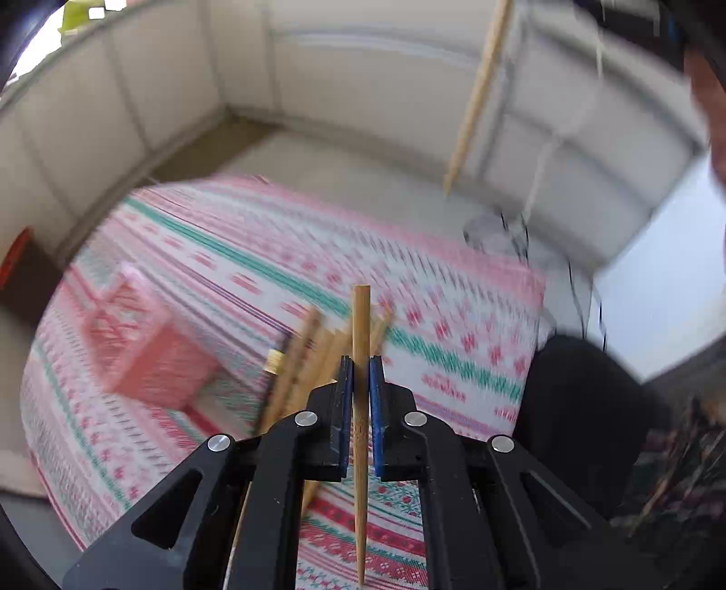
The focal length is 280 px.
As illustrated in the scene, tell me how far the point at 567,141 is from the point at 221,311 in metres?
0.665

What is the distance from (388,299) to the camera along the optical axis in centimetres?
25.6

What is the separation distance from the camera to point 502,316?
0.247m

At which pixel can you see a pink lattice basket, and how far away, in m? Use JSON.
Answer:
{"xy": [145, 345], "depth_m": 0.141}

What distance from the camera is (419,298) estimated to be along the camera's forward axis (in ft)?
0.842

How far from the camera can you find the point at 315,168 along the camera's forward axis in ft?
2.511

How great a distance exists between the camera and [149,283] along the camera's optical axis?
10.38 inches

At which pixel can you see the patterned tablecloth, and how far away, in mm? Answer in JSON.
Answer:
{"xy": [272, 254], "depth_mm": 281}

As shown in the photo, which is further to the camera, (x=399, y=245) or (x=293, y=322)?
(x=399, y=245)

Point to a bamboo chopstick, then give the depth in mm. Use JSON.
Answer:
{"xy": [361, 354], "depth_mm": 107}

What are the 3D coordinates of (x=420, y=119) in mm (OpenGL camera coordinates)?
(143, 439, -585)

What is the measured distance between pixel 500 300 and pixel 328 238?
18.8cm

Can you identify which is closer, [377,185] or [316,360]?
[316,360]

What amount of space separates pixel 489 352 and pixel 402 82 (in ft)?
2.075

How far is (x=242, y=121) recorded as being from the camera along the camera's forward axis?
0.973 m

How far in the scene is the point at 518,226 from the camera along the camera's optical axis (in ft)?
2.137

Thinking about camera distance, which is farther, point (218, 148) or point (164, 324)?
point (218, 148)

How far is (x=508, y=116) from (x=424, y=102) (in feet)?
0.675

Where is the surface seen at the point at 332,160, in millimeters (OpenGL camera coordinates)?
(-95, 418, -787)

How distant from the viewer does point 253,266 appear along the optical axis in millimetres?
275
